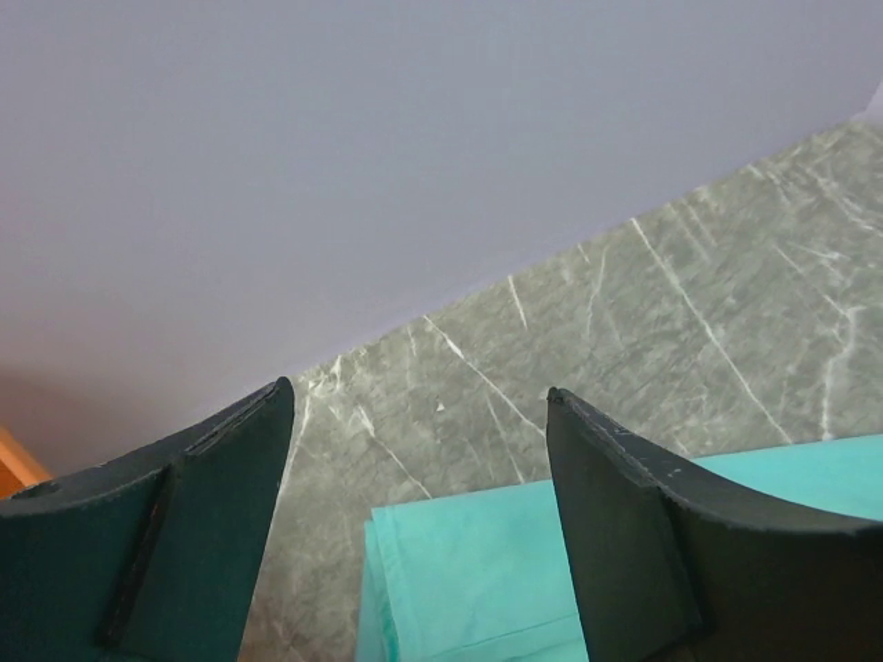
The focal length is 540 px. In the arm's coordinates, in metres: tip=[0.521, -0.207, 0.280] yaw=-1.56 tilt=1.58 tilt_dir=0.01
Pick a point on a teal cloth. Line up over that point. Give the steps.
Teal cloth: at (467, 573)
Going straight down, the gripper lands at: (465, 612)
Offset right in the image ≈ 0.002 m
Offset up in the image ≈ 0.024 m
Image right, in the arm's axes = (cos(yaw), sin(yaw)) = (cos(-1.56), sin(-1.56)) = (0.011, -1.000)
Image up, in the arm's axes = (-sin(yaw), cos(yaw)) = (1.000, 0.011)
Move = offset right × image right + offset up × image up = 0.002 × (0.011, -1.000) + 0.024 × (1.000, 0.011) = (0.024, -0.002) m
Target = tip + move = (0.521, -0.207) + (0.024, -0.002) = (0.545, -0.209) m
Distance to move = √(0.024² + (-0.002)²) = 0.024 m
Lined up before moving (within 0.02 m)? 0.024 ≥ 0.02, so no
